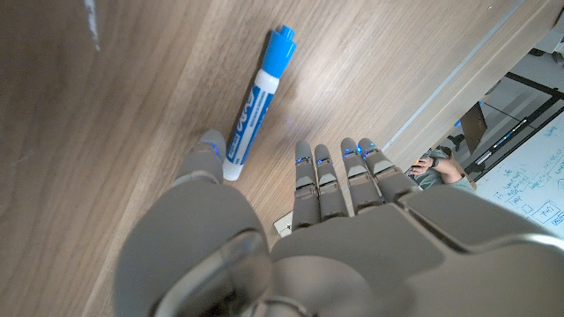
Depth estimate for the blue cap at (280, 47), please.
11.4 centimetres
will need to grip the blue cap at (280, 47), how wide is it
1.5 centimetres
